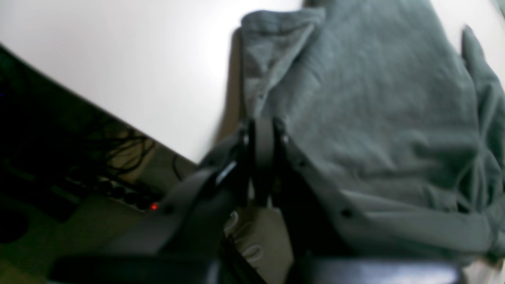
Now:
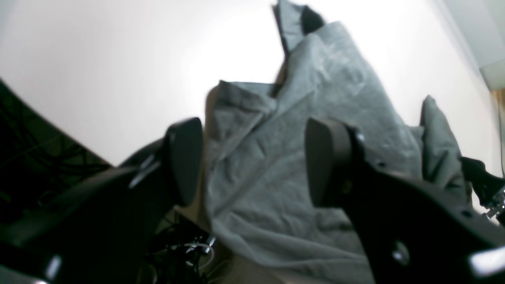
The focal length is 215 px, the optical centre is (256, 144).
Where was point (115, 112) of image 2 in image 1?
[110, 54]
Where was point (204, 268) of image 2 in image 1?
[230, 229]
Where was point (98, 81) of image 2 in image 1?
[85, 18]
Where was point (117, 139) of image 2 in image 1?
[118, 87]
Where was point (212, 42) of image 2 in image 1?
out of view
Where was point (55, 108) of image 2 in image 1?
[41, 52]
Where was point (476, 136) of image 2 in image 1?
out of view
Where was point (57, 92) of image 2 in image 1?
[39, 33]
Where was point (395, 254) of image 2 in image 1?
on the gripper
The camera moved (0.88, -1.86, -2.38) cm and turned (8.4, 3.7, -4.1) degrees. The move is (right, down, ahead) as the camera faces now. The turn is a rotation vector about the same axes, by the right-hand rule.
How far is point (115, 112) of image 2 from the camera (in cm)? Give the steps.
Same point in image 1: (110, 54)
Lens distortion: small
With the camera's turn undone = (110, 54) rotated by (-8.4, -3.7, 4.1) degrees = (103, 76)
Disparity in y = 76 - 112 = -36 px
Pixels from centre = 76 - 144 = -68 px
Depth = (focal length · move down - pixels from centre · move ahead) / disparity = (215 · (-1.86) - (-68) · (-2.38)) / (-36) = (-399.9 - 161.84) / (-36) = -561.74 / (-36) = 15.6 cm
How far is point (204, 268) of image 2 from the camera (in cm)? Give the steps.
Same point in image 1: (230, 229)
Lens distortion: small
With the camera's turn undone = (230, 229) rotated by (-8.4, -3.7, 4.1) degrees = (206, 266)
Disparity in x = 206 - 204 = 2 px, too small to triangulate
Estimated depth ≈ 78.7 cm
